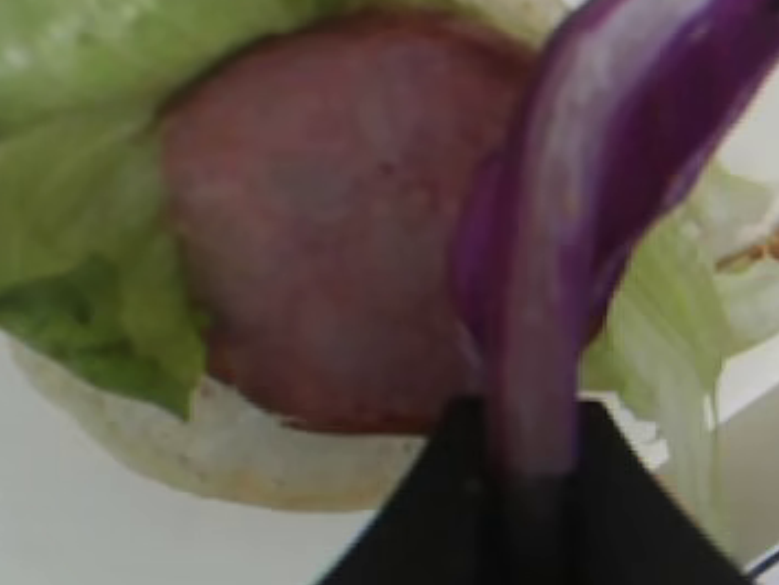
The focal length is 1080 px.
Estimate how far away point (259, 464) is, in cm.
16.6
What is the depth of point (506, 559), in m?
0.102
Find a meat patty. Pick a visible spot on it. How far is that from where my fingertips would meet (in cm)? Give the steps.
Where the fingertips would meet: pixel (529, 479), depth ≈ 12.1 cm
Meat patty: pixel (321, 160), depth ≈ 13.7 cm
Forward = object depth - fingertip depth = 13.7 - 12.1 = 1.6 cm
Right of the fingertips ≈ -2.6 cm
Down from the fingertips ≈ -3.7 cm
Total distance = sqrt(forward^2 + right^2 + down^2) = sqrt(1.6^2 + (-2.6)^2 + (-3.7)^2) = 4.8 cm
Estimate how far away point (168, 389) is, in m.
0.125
